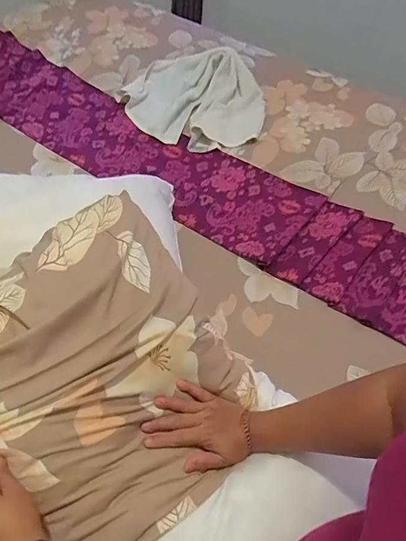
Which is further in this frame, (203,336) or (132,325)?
(203,336)

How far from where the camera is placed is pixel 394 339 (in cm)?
77.4

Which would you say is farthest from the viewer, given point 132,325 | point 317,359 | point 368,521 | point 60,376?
point 317,359

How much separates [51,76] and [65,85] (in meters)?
0.06

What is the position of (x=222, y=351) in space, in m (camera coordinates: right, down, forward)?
(0.024, 0.120, 0.574)

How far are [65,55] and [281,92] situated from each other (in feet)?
2.11

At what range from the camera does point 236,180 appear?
3.369 ft

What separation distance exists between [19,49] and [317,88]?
2.881 feet

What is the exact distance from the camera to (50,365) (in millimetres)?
435

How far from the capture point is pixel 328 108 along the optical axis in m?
1.19

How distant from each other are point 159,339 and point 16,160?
91.9cm

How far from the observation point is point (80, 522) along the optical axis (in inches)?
16.47

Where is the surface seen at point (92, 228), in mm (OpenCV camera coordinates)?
(-146, -49, 528)

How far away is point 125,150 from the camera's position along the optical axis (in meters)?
1.06

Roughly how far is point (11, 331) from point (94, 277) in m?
0.12

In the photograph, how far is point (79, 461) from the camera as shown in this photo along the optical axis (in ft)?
1.43

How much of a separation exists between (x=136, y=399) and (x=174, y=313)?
0.12 m

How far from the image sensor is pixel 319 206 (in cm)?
95.8

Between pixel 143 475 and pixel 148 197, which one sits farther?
pixel 148 197

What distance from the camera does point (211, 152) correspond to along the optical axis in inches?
42.79

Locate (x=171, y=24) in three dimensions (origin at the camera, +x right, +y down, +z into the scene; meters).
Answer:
(-0.115, -0.751, 1.410)

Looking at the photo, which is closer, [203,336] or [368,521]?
[368,521]

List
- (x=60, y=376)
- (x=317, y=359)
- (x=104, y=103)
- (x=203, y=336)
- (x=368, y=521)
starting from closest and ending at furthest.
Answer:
1. (x=368, y=521)
2. (x=60, y=376)
3. (x=203, y=336)
4. (x=317, y=359)
5. (x=104, y=103)
